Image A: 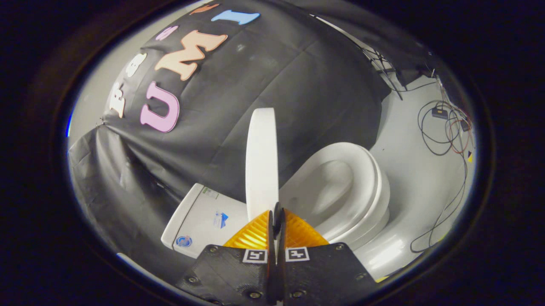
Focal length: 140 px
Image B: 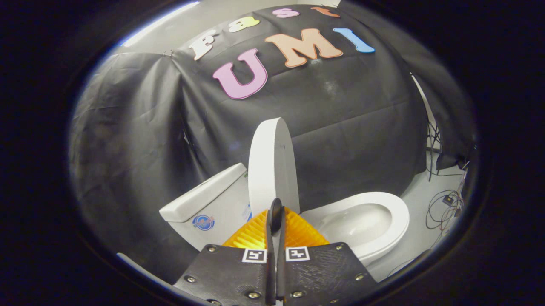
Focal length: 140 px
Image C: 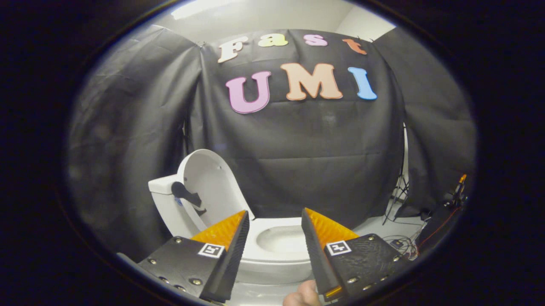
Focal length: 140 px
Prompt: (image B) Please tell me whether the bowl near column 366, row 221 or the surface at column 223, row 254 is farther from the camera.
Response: bowl near column 366, row 221

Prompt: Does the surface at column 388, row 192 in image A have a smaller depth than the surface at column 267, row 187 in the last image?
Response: Yes

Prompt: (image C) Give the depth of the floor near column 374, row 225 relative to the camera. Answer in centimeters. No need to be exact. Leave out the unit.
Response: 81

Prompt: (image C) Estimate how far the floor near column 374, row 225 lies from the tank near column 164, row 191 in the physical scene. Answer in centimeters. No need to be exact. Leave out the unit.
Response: 136

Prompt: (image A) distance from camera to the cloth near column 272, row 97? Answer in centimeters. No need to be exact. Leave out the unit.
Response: 58

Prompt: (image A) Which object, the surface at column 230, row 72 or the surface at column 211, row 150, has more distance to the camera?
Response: surface at column 211, row 150

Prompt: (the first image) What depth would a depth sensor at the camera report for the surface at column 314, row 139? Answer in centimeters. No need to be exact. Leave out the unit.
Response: 69

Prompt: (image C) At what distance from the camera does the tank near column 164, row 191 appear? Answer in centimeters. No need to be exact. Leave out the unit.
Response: 29

